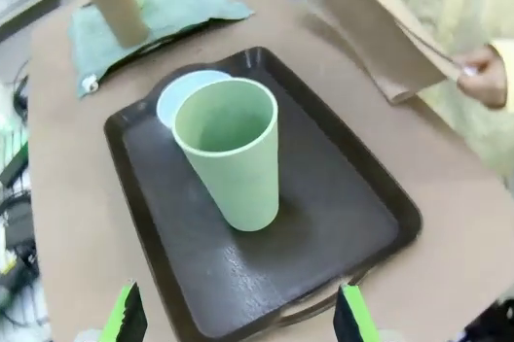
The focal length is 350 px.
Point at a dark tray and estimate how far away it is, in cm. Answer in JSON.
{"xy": [328, 223], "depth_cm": 38.5}
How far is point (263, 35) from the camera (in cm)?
58.9
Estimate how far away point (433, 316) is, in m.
0.310
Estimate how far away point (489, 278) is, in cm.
31.3
